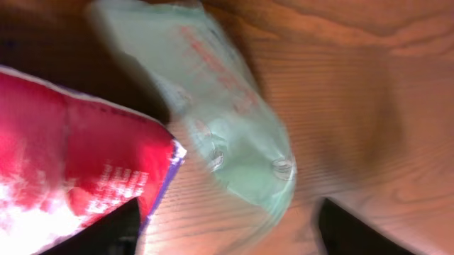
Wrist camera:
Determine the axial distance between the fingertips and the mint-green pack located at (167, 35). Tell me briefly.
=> Close to 8.3 cm.
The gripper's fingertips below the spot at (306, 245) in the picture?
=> No.
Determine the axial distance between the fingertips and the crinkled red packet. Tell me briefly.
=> Close to 1.0 cm.
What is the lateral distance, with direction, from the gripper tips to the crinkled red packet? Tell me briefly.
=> From here, 5.6 cm to the left.
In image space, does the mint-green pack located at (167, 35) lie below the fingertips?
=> No.
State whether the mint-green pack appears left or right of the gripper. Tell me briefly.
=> Left, I think.
